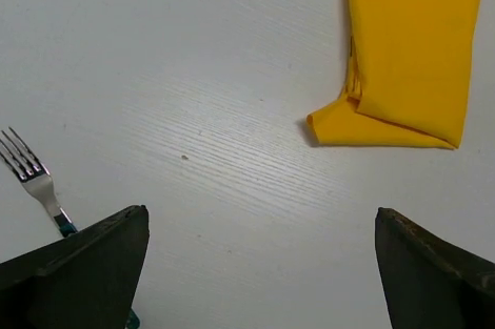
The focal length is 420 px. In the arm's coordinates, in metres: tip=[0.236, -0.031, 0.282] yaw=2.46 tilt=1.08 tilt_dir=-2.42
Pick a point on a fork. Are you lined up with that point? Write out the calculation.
Fork: at (33, 173)
Spot straight below the gripper: (188, 232)
Gap right in the image ≈ -0.145 m
Gap up in the image ≈ 0.051 m
Image right, in the arm's axes = (cos(yaw), sin(yaw)) = (cos(2.46), sin(2.46)) = (-0.777, 0.630)
Image up, in the arm's axes = (-sin(yaw), cos(yaw)) = (-0.630, -0.777)
Move = gap right × image right + gap up × image up = -0.145 × (-0.777, 0.630) + 0.051 × (-0.630, -0.777) = (0.081, -0.131) m
Goal = tip + move = (0.236, -0.031) + (0.081, -0.131) = (0.317, -0.162) m
Length of the move = √(0.081² + (-0.131)²) = 0.154 m
Lined up (within 0.02 m)? 0.154 ≥ 0.02, so no
